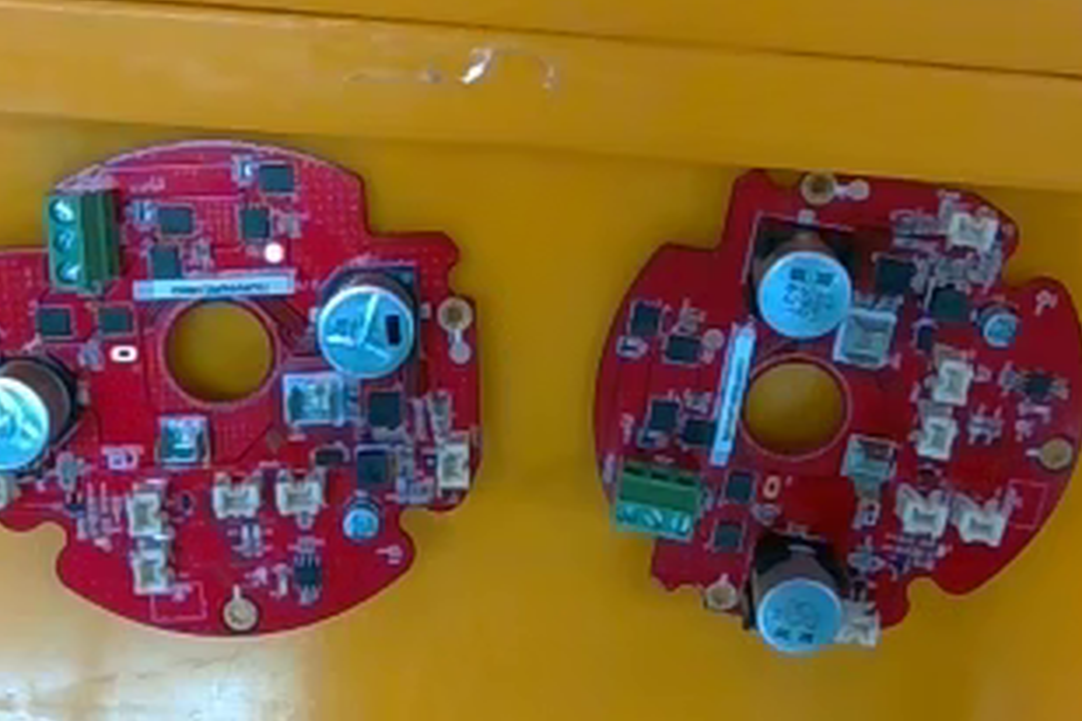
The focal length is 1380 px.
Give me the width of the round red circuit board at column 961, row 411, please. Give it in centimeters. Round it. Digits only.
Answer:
9
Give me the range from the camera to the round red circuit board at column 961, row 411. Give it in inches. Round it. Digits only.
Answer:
10
